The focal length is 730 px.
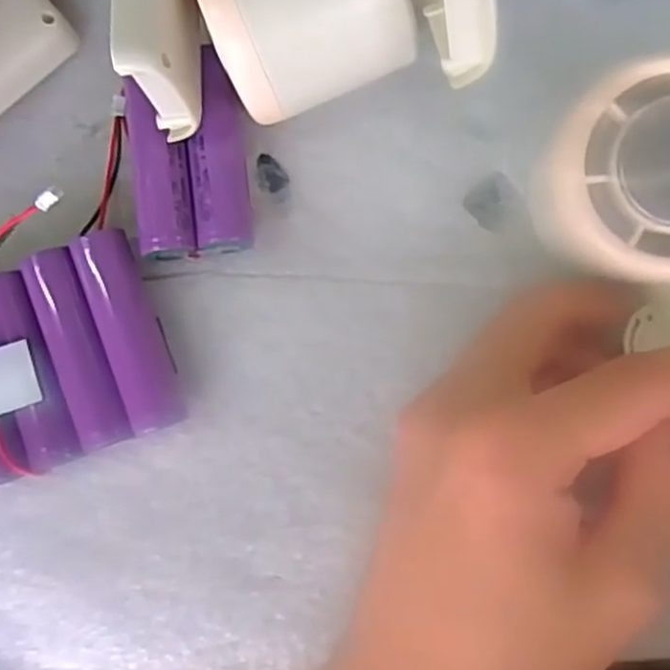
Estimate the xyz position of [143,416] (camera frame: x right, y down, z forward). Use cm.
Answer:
(-6.1, 2.6, 23.5)

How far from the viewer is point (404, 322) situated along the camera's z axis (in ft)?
0.786

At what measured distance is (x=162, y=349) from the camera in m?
0.241

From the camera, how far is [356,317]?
24.0 cm

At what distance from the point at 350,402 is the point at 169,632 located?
9.7 cm

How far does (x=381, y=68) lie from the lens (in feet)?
0.696

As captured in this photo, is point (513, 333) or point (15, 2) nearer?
point (513, 333)

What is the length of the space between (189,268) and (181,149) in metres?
0.040

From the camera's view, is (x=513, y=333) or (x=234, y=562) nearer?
(x=513, y=333)

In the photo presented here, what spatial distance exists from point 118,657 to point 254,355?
11.1cm

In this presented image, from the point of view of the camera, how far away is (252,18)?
0.639 feet

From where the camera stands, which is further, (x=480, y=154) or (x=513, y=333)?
(x=480, y=154)

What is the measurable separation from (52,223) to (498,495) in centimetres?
18.2

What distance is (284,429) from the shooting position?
24.1cm

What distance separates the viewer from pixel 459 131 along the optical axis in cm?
23.8

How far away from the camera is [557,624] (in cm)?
16.9

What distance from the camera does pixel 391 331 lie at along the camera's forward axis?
0.239m

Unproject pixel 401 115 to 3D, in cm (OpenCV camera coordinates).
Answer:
(2.2, -7.3, 24.0)

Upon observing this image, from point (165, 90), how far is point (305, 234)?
0.223ft

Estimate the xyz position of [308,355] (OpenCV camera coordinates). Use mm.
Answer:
(-9, 7, 240)

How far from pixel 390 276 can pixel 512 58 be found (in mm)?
80
